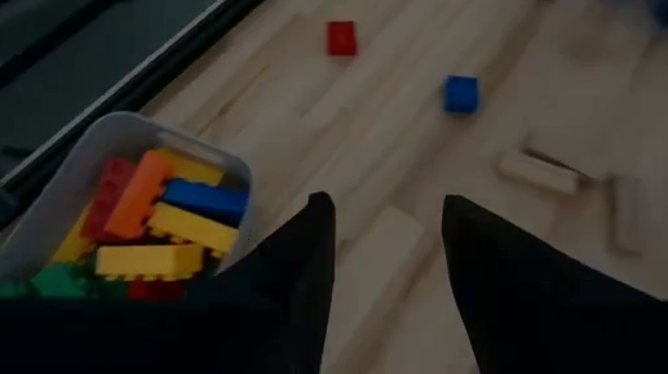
Swinging the camera right or left would put the small tan wooden block @ (557, 179) farther from the centre of view. Which is it?
Left
If a conveyor moved the small tan wooden block @ (557, 179) sideways until it reached the gripper, would it carry the small tan wooden block @ (557, 179) left or right in the camera image?
Left
